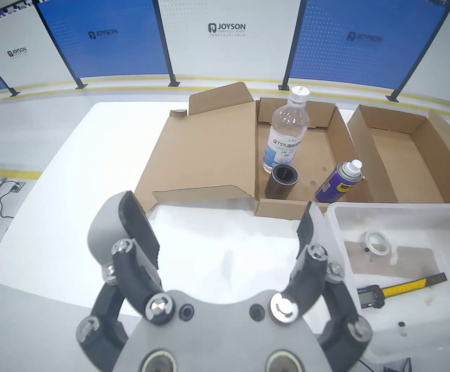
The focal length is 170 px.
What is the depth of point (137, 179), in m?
0.408
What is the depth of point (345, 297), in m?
0.073
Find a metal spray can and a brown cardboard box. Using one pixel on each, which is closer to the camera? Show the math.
Metal spray can: pixel (346, 174), depth ≈ 28.1 cm
Brown cardboard box: pixel (403, 150), depth ≈ 43.5 cm
Comparison: 28.1 < 43.5
Answer: metal spray can
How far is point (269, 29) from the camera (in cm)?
169.4
